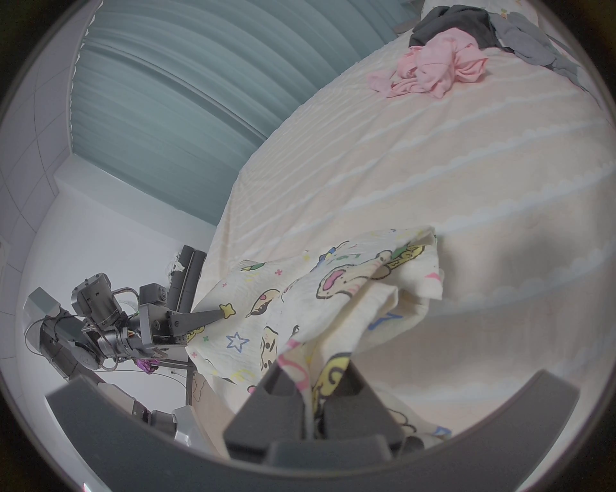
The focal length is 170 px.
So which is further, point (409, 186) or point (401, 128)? Looking at point (409, 186) and point (401, 128), the one further back is point (401, 128).
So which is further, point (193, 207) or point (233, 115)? Looking at point (193, 207) and point (233, 115), the one further back is point (193, 207).
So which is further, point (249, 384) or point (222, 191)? Looking at point (249, 384) and point (222, 191), the one further back is point (222, 191).
